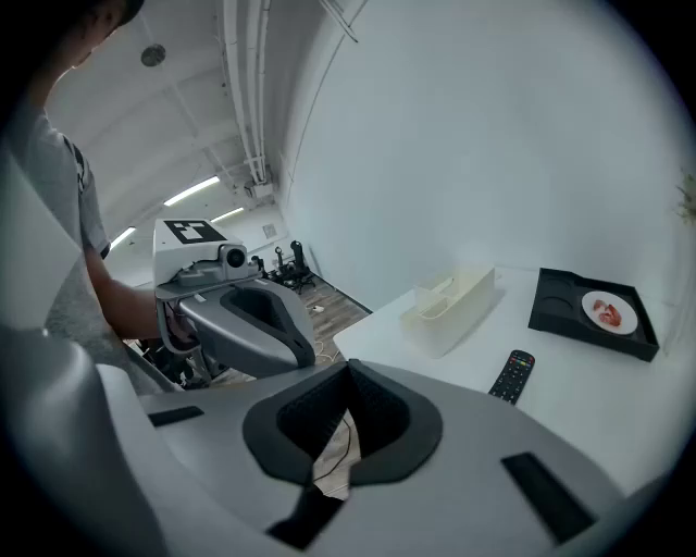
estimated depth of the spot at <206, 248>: 4.6 inches
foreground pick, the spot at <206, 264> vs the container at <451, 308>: the spot at <206, 264>
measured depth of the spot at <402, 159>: 25.7 inches
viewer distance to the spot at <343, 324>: 75.4 inches
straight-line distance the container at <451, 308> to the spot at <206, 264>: 13.5 inches
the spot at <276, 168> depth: 108.6 inches
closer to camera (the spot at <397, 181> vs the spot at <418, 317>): the spot at <418, 317>
